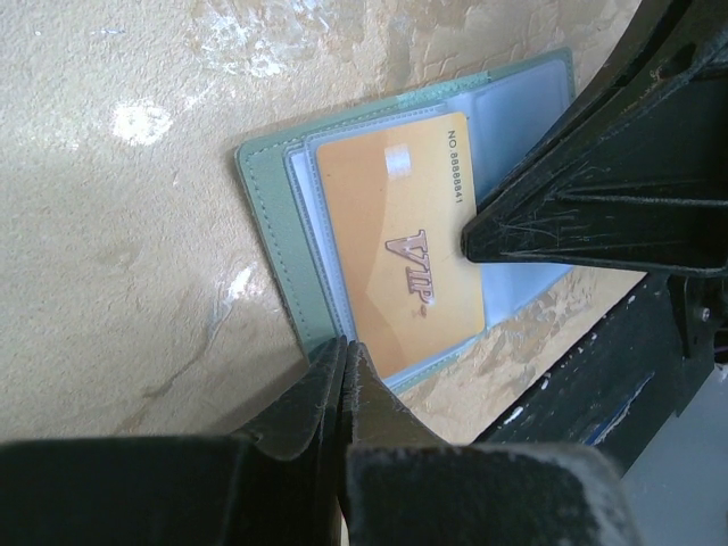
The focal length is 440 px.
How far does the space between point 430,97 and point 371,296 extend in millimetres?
73

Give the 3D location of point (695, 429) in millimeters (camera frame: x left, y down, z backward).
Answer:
(-258, 122, -349)

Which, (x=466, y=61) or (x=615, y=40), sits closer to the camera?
(x=466, y=61)

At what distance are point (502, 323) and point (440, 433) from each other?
5.7cm

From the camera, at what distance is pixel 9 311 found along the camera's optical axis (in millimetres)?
102

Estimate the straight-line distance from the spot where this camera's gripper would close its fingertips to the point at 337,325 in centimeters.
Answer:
0.9

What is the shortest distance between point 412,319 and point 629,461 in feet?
0.749

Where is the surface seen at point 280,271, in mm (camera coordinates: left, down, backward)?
(28, -2, -136)

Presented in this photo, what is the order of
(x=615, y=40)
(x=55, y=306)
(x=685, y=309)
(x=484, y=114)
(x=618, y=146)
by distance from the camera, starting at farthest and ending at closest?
(x=685, y=309) > (x=615, y=40) > (x=484, y=114) > (x=618, y=146) > (x=55, y=306)

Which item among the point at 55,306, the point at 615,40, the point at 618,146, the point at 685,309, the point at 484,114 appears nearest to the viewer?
the point at 55,306

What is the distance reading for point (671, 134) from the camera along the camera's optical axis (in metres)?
0.129

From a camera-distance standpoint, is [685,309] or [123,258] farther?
[685,309]

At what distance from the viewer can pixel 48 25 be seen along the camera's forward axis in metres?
0.099

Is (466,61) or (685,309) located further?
(685,309)

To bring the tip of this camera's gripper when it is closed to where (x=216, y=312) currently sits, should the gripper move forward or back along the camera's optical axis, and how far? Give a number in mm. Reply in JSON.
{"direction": "back", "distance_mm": 19}

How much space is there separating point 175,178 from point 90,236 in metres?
0.025

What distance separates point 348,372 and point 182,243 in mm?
58

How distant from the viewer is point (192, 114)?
0.118 m

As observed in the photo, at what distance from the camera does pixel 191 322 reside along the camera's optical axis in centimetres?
12.6

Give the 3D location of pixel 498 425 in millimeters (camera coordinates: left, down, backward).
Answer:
(-61, 72, -213)

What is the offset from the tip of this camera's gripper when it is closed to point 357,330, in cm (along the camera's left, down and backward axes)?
(-0.4, -0.6, -0.4)

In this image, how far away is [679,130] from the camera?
128 mm

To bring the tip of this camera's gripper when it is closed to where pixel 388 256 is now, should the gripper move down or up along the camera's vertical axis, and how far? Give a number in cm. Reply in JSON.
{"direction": "up", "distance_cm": 3.1}

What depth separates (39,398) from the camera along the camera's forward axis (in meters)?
0.108

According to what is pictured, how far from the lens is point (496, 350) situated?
20.6cm

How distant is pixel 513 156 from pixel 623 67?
50mm

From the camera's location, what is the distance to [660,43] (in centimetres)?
13.0
